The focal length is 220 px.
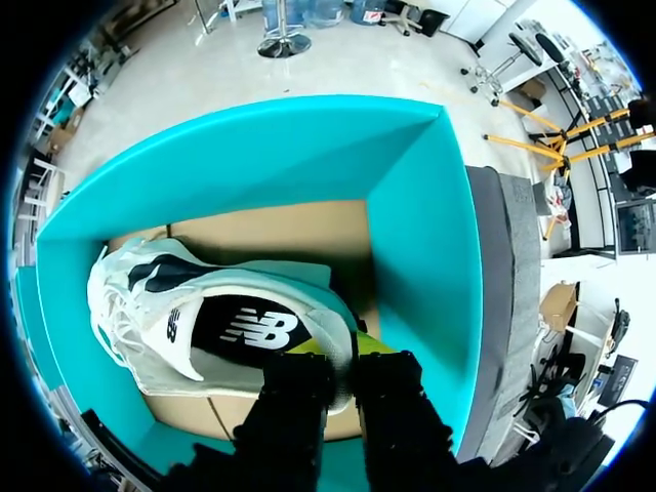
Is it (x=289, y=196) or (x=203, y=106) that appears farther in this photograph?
(x=203, y=106)

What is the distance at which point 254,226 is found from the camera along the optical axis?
0.186 meters

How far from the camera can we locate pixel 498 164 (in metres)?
1.145

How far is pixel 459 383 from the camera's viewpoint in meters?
0.080

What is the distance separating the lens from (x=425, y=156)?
9.1cm

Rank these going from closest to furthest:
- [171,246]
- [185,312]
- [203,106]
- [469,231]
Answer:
[469,231]
[185,312]
[171,246]
[203,106]

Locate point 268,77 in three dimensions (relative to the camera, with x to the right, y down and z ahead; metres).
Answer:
(-0.465, -1.071, 0.935)

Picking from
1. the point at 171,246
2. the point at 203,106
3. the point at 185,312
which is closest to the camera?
the point at 185,312

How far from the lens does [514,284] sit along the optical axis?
0.242 meters

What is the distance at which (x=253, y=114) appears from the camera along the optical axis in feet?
0.201

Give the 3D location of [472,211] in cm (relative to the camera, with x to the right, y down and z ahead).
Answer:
(5.0, -1.6, 7.2)

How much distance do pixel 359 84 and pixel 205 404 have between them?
1483 mm

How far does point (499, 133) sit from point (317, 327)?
1.891 m

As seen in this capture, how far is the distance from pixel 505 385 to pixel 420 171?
0.402 meters

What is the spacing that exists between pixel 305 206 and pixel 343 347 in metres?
0.137

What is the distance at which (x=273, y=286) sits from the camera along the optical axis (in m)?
0.099

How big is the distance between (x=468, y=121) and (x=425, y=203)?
1.587 meters

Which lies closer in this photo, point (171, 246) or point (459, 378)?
point (459, 378)

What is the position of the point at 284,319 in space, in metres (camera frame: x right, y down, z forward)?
(-0.039, 0.043, 0.131)

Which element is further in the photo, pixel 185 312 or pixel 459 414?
pixel 185 312

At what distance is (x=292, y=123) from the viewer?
7.2 centimetres

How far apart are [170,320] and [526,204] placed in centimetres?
44.7

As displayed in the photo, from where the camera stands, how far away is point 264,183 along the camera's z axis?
132 mm
